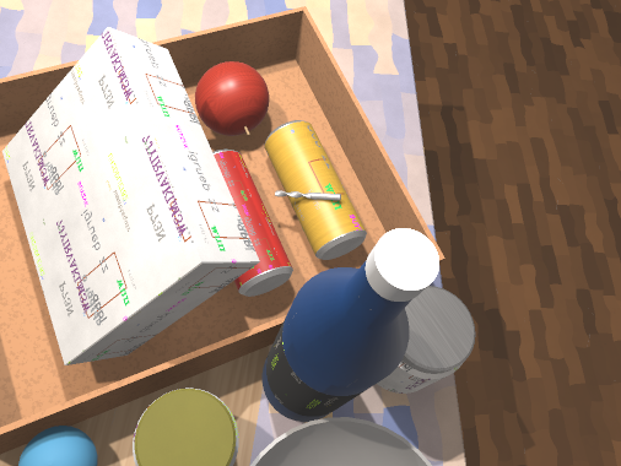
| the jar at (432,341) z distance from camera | 47.1 cm |
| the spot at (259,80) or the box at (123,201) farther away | The spot at (259,80) |
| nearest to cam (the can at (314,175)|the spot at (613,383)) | The can at (314,175) |
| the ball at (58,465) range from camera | 43.2 cm |
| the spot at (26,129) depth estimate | 51.2 cm |
